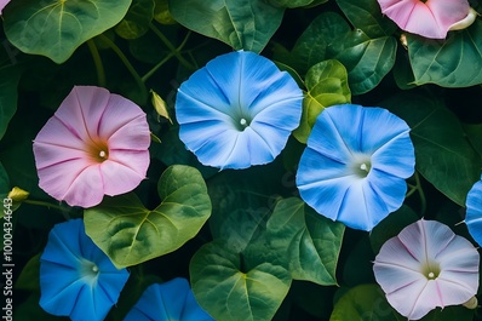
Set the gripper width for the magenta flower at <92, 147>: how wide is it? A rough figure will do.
7 cm.
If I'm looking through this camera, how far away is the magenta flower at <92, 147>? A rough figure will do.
71 cm.
